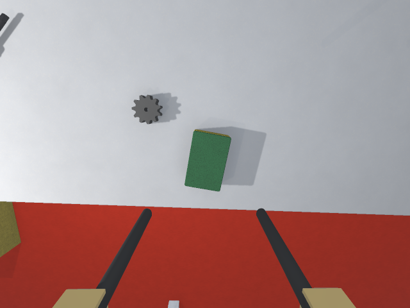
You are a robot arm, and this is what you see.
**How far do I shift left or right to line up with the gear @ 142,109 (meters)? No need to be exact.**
Left: 0.11 m.

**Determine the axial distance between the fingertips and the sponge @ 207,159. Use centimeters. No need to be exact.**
19 cm.

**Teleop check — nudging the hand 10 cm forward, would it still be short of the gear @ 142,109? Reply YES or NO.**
YES.

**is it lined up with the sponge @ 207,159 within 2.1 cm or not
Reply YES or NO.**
YES.

